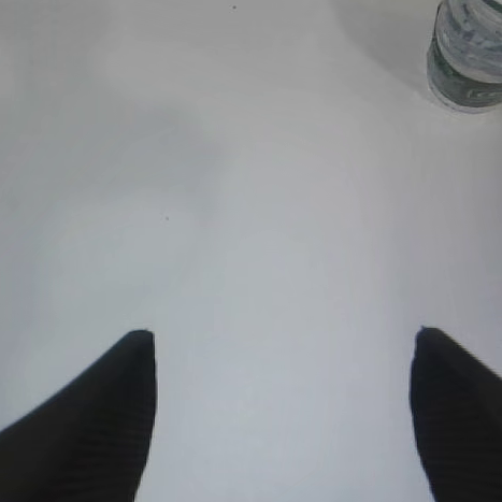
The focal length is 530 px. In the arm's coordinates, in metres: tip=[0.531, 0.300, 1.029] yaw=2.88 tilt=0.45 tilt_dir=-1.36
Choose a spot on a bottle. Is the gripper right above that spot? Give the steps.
Bottle: pixel (493, 47)
Going straight down, the gripper lands at: (355, 285)
Gap right in the image ≈ 0.068 m
Gap up in the image ≈ 0.117 m
Image right, in the arm's axes = (cos(yaw), sin(yaw)) = (cos(2.88), sin(2.88)) = (-0.966, 0.259)
Image up, in the arm's axes = (-sin(yaw), cos(yaw)) = (-0.259, -0.966)
Move = gap right · image right + gap up · image up = 0.068 · (-0.966, 0.259) + 0.117 · (-0.259, -0.966) = (-0.096, -0.095) m
Target = tip + move = (0.531, 0.300) + (-0.096, -0.095) = (0.435, 0.205) m
Distance to move = √((-0.096)² + (-0.095)²) = 0.135 m
Lined up (within 0.02 m)? 0.135 ≥ 0.02, so no
